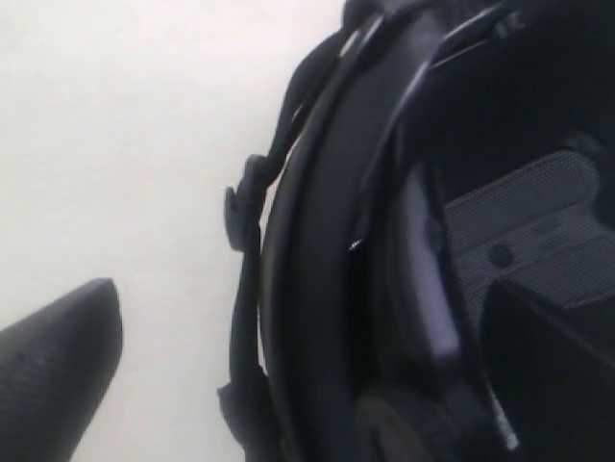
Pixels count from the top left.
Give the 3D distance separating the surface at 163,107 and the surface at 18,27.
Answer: 0.091 m
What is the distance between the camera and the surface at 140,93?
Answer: Close to 0.272 m.
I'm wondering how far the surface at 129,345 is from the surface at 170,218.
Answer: Around 0.070 m.
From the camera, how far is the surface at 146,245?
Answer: It's roughly 0.262 m from the lens.
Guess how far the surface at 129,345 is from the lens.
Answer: The surface at 129,345 sits about 0.255 m away.
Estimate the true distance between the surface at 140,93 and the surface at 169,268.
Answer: About 0.101 m, straight-line.
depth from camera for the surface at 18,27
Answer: Depth: 0.268 m.
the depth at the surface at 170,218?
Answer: Around 0.265 m.
